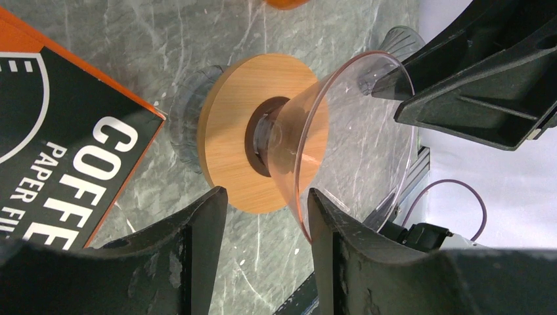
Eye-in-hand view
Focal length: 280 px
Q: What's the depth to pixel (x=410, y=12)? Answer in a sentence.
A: It's roughly 51.6 centimeters from the lens.
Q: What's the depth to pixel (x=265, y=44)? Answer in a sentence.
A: It's roughly 31.7 centimeters from the lens.
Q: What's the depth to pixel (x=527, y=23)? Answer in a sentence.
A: It's roughly 17.7 centimeters from the lens.
